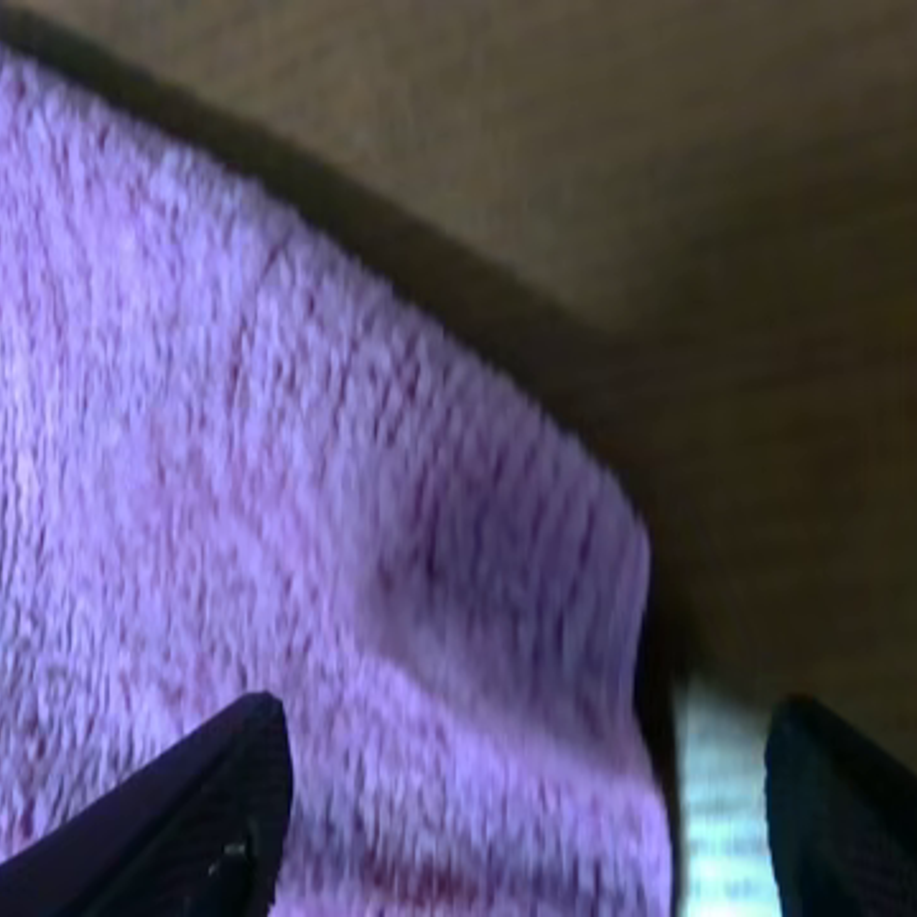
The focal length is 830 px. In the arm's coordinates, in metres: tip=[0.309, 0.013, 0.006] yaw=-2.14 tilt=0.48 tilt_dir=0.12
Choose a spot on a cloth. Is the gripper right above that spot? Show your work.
Cloth: pixel (133, 482)
Spot straight below the gripper: (552, 715)
Gap right in the picture ≈ -0.070 m
Gap up in the picture ≈ 0.028 m
Picture right, in the arm's axes = (cos(yaw), sin(yaw)) = (cos(-2.14), sin(-2.14)) = (-0.539, -0.842)
Picture up, in the arm's axes = (-sin(yaw), cos(yaw)) = (0.842, -0.539)
Move = gap right * picture right + gap up * picture up = -0.070 * (-0.539, -0.842) + 0.028 * (0.842, -0.539) = (0.061, 0.044) m
Target = tip + move = (0.309, 0.013) + (0.061, 0.044) = (0.370, 0.057) m
Length of the move = sqrt(0.061^2 + 0.044^2) = 0.075 m
Lined up (within 0.02 m)? 0.075 >= 0.02, so no
